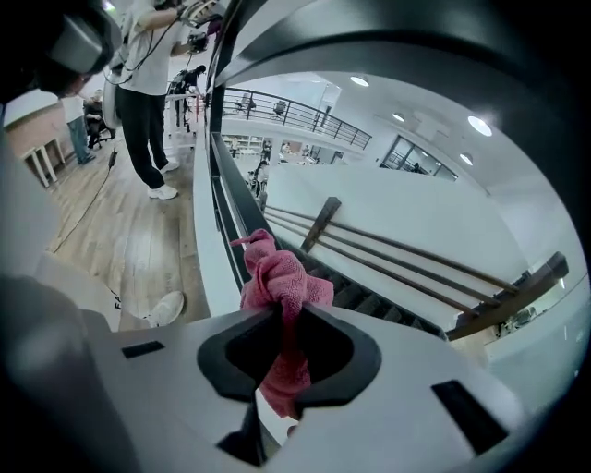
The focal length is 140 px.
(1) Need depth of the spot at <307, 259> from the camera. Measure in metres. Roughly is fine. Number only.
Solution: 2.4
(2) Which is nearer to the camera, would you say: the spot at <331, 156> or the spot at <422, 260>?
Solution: spot at <422, 260>
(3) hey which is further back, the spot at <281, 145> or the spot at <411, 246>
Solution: spot at <281, 145>
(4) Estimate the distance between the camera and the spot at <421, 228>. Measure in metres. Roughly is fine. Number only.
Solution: 1.1
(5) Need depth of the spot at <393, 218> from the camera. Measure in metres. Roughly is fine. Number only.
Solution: 1.3
